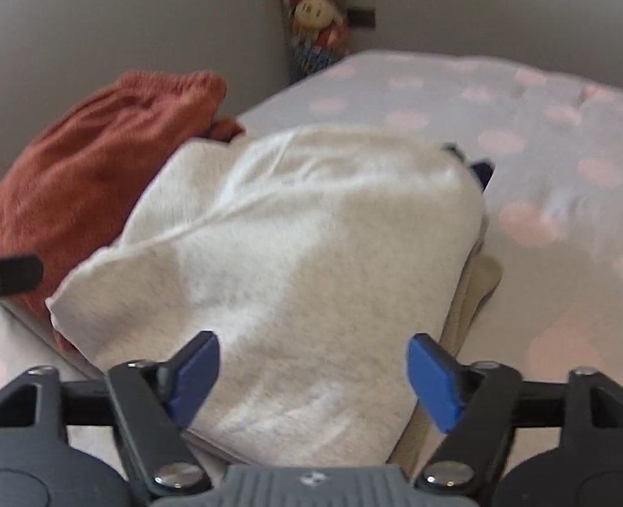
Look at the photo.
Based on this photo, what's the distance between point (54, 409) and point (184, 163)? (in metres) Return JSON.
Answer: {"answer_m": 0.331}
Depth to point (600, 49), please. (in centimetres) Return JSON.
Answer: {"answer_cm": 129.4}
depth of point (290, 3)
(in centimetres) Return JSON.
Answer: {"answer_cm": 172.3}
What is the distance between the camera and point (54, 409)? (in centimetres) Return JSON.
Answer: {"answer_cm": 6.9}
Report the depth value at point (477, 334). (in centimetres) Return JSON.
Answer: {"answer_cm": 37.8}
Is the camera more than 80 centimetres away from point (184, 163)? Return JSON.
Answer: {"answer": false}
